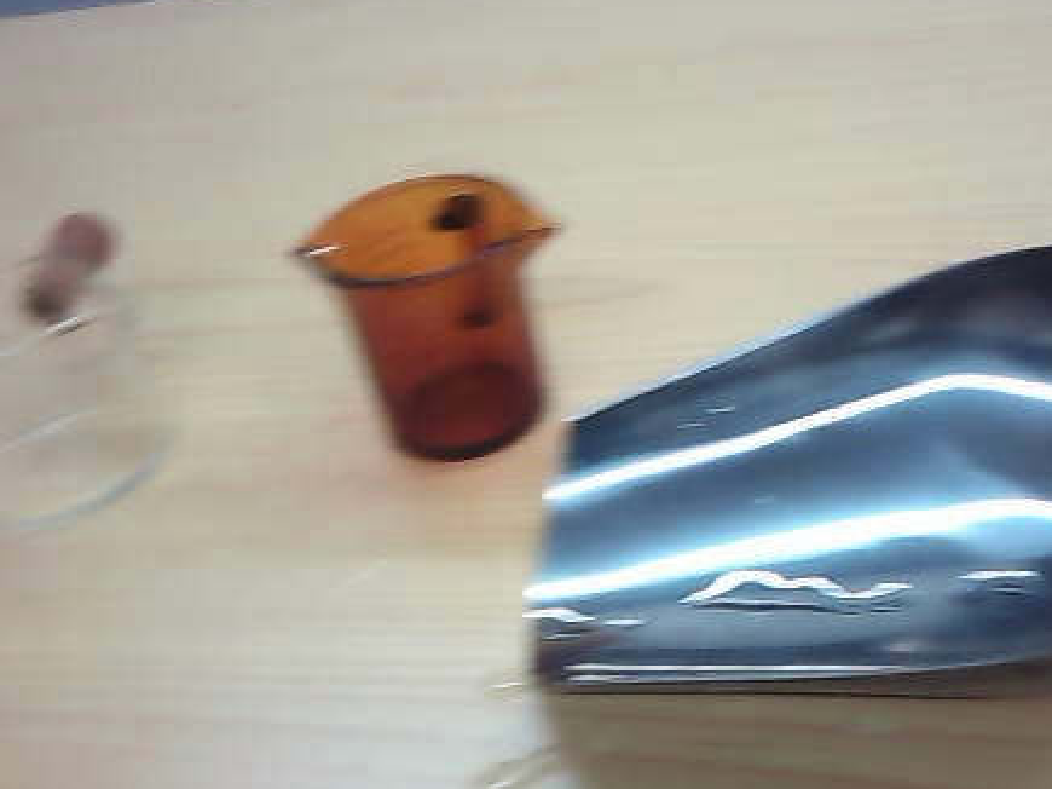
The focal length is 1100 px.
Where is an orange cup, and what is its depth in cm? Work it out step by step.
Pixel: (434, 311)
Edge pixels: (396, 182), (526, 431)
Size in the image = √((526 - 396)² + (431 - 182)²) = 281 px
Real size ≈ 7.9 cm
Distance from the camera = focal length × real size / size in the image = 1100 × 7.9 / 281 = 30.9 cm
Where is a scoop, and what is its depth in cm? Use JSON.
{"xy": [929, 480], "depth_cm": 25.5}
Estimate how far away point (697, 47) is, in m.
0.523
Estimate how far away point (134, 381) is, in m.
0.369
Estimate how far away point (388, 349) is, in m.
0.289
